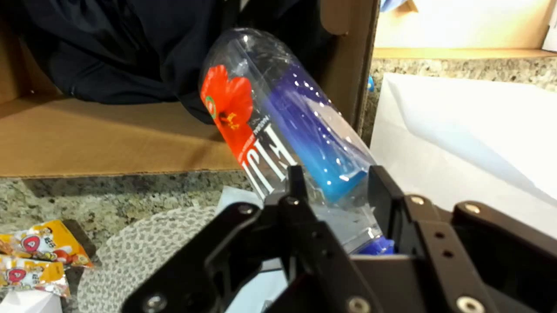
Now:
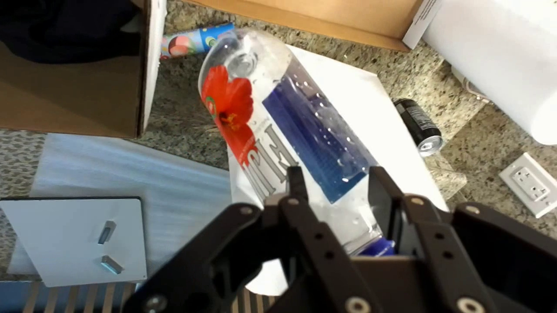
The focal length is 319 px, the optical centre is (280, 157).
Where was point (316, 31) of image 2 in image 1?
[450, 58]
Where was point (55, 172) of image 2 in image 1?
hidden
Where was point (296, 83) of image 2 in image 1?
moved
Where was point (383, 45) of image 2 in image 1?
[522, 55]
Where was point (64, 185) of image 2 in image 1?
hidden
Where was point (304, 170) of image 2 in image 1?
moved
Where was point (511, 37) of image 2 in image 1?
out of view
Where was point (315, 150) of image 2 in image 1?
moved
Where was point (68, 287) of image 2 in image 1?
out of view
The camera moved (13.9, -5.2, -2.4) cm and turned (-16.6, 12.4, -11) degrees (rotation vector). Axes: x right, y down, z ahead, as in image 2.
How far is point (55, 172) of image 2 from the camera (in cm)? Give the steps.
Match in image 1: hidden, so can't triangulate
Depth by eye ≈ 48.2 cm
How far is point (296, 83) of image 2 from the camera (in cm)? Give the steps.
Match in image 1: it moved, so can't triangulate
Depth by eye ≈ 18.7 cm
